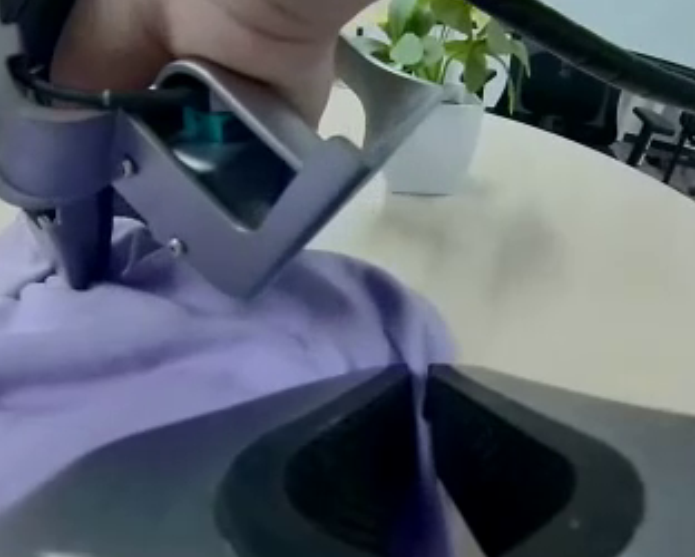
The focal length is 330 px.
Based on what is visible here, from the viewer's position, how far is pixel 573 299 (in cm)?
14.5

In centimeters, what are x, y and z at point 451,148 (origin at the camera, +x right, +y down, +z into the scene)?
(6.1, -7.7, 18.3)

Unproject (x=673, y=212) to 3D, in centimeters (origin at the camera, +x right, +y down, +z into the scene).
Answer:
(26.0, -4.0, 19.1)

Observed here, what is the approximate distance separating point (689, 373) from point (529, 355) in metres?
0.080

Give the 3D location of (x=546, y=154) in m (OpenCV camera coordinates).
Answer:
(0.186, -0.111, 0.264)

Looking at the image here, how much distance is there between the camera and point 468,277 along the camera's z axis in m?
0.162

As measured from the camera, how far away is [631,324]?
130mm

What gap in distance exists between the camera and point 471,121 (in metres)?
0.172

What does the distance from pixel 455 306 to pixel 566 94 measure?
1.311 metres

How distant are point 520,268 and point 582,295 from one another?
0.035m

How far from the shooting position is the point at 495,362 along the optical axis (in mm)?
128

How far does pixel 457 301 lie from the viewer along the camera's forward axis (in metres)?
0.152

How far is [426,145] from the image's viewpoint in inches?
7.17

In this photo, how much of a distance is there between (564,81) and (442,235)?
1.258m

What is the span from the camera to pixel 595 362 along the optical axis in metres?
0.121

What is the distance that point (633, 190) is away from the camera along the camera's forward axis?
21.6 centimetres
